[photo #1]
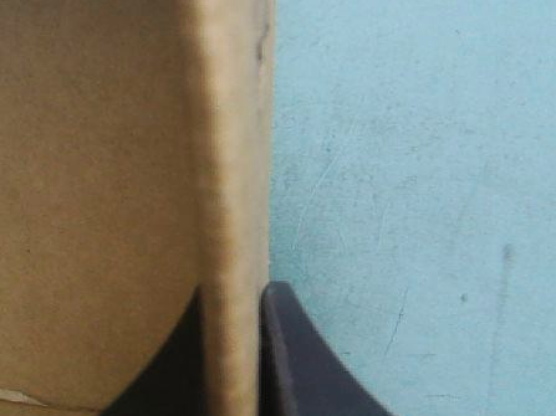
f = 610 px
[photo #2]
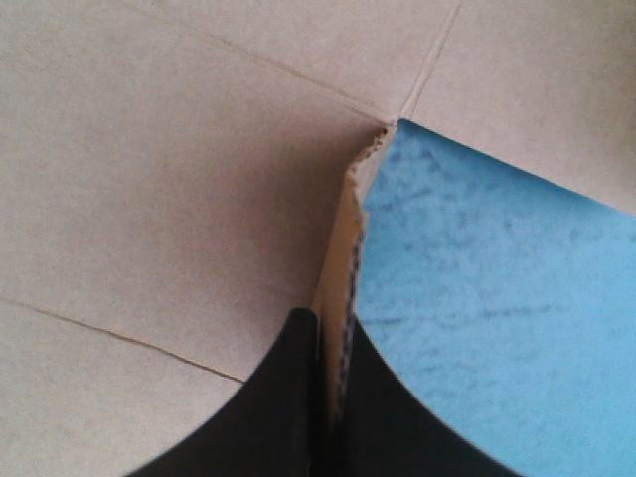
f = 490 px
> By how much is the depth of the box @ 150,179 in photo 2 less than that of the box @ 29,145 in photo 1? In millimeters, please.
38
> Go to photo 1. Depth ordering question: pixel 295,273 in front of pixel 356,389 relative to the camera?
No.
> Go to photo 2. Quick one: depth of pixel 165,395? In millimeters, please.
166
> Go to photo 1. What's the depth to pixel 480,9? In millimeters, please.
409
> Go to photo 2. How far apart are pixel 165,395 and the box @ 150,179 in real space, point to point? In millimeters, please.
73
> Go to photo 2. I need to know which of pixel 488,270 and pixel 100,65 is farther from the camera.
pixel 488,270
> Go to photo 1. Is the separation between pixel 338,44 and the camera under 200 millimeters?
No.
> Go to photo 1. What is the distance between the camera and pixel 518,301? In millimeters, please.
366
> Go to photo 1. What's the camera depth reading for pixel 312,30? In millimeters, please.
405
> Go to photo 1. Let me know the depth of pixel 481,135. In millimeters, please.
389
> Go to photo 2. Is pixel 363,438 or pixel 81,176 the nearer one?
pixel 363,438
